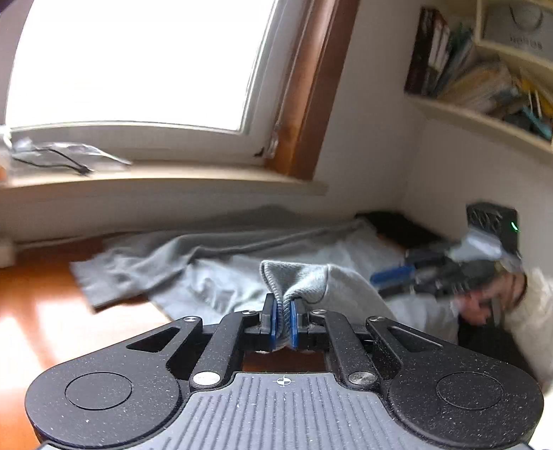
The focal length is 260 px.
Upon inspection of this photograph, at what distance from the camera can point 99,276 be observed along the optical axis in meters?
0.300

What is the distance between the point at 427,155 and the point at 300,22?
0.722 m

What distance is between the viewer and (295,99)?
582 mm

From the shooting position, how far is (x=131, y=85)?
436 millimetres

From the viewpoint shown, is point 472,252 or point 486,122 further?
point 486,122

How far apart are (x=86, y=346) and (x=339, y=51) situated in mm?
728

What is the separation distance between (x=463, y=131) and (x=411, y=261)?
84.4cm

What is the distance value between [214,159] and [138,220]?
239mm

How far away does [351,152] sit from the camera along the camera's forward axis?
0.711 meters

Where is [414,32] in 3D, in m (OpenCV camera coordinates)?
(0.469, -0.673, 0.633)

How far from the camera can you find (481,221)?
0.269 meters

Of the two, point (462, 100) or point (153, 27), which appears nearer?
point (153, 27)

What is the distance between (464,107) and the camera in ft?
2.043

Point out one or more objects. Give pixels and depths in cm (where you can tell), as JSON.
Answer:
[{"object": "wall shelf", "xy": [491, 114], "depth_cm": 55.6}, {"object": "wooden table", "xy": [38, 299]}, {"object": "window", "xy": [137, 57]}]

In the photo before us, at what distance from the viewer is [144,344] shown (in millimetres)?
73

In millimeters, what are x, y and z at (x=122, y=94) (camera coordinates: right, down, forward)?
(-322, -275, 433)

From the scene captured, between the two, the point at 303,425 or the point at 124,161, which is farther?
the point at 124,161

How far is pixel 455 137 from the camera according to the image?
824 mm
